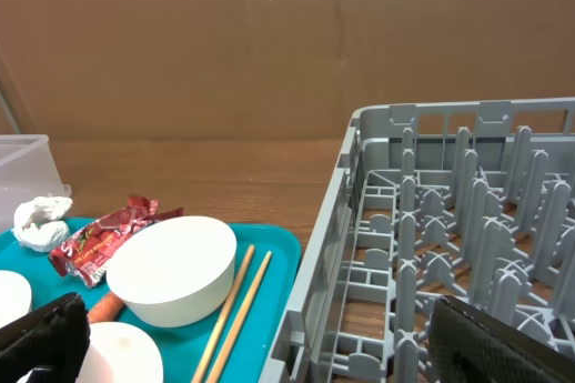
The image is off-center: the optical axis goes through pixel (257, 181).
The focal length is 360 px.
Q: Along the camera's axes (x right, y down, z forward), how many inches is the carrot from the gripper's fingertips in x, in y, and in z? Make each value positive if it lies on that axis's positive side of the fingertips.
A: (-5.3, 3.2, 9.0)
